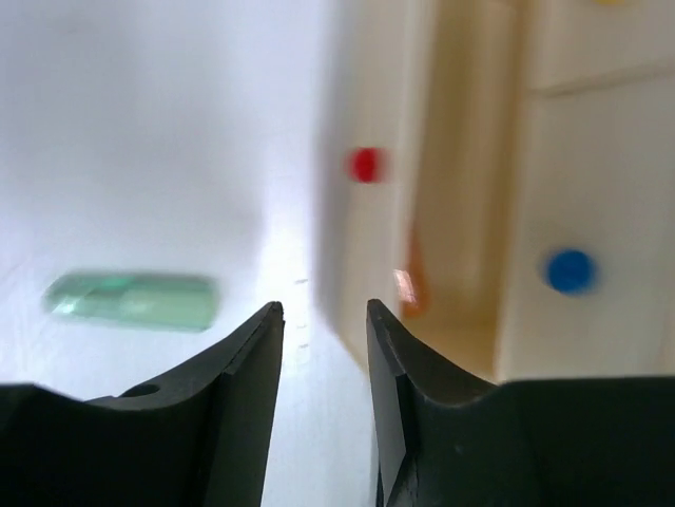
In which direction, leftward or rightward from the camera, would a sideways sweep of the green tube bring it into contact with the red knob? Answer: rightward
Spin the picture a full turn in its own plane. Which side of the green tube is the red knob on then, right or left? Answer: right
